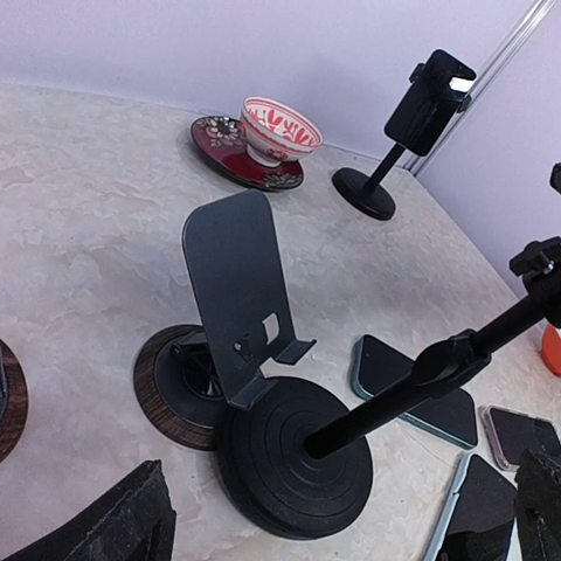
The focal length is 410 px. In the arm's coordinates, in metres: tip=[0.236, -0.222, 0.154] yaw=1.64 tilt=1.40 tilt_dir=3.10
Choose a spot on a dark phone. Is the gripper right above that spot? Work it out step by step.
Dark phone: at (449, 417)
Going straight down, the gripper lands: below the image
Gap right in the image: about 0.210 m
Gap up in the image: about 0.168 m
Image right, in the arm's axes = (cos(yaw), sin(yaw)) = (cos(1.64), sin(1.64)) = (-0.069, 0.998)
Image up, in the arm's axes = (-sin(yaw), cos(yaw)) = (-0.998, -0.069)
Move = gap right * image right + gap up * image up = 0.210 * (-0.069, 0.998) + 0.168 * (-0.998, -0.069) = (-0.182, 0.198) m
Goal = tip + move = (0.236, -0.222) + (-0.182, 0.198) = (0.054, -0.024) m
Distance to move = sqrt((-0.182)^2 + 0.198^2) = 0.269 m
Lined up (within 0.02 m)? 0.269 >= 0.02, so no
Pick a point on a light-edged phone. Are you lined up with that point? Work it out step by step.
Light-edged phone: at (512, 431)
Going straight down, the gripper lands: below the image
Gap right in the image: about 0.308 m
Gap up in the image: about 0.173 m
Image right, in the arm's axes = (cos(yaw), sin(yaw)) = (cos(1.64), sin(1.64)) = (-0.069, 0.998)
Image up, in the arm's axes = (-sin(yaw), cos(yaw)) = (-0.998, -0.069)
Move = gap right * image right + gap up * image up = 0.308 * (-0.069, 0.998) + 0.173 * (-0.998, -0.069) = (-0.194, 0.295) m
Goal = tip + move = (0.236, -0.222) + (-0.194, 0.295) = (0.042, 0.073) m
Distance to move = sqrt((-0.194)^2 + 0.295^2) = 0.353 m
Lined up (within 0.02 m)? 0.353 >= 0.02, so no
